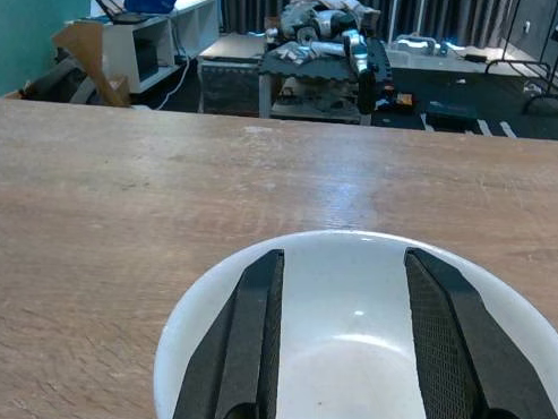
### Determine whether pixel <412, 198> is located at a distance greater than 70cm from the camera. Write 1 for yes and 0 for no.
0

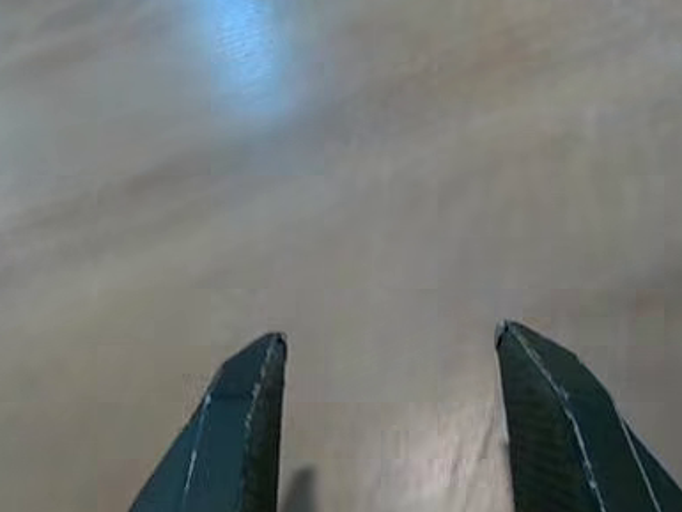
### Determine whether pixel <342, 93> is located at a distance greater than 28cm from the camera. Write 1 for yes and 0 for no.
0

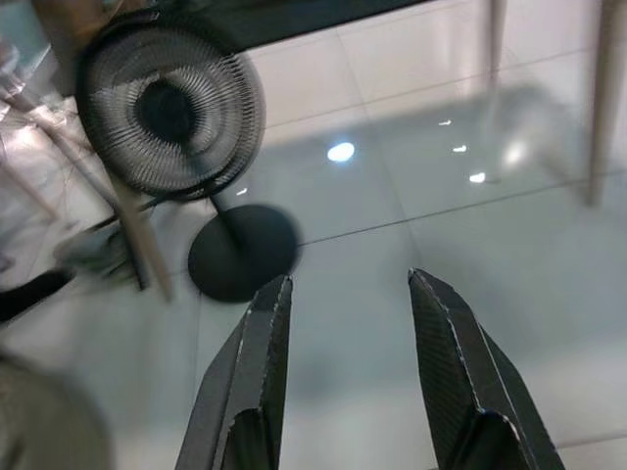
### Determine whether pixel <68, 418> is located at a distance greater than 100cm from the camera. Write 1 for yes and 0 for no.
0

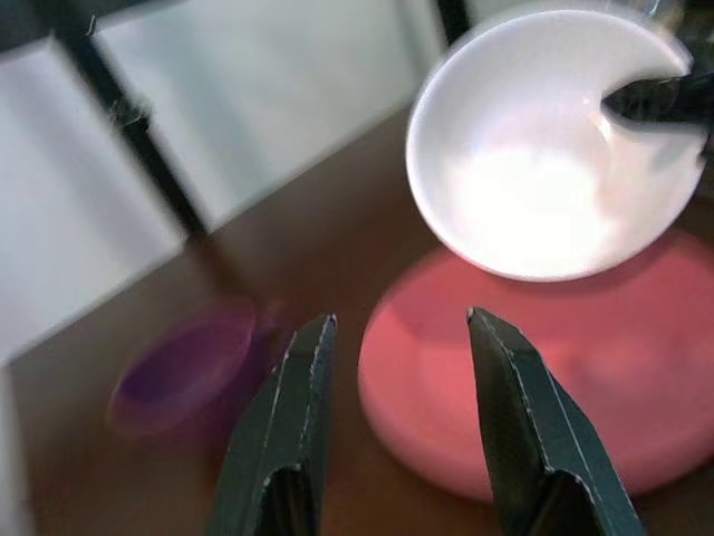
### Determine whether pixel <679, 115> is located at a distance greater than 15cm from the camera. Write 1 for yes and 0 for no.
1

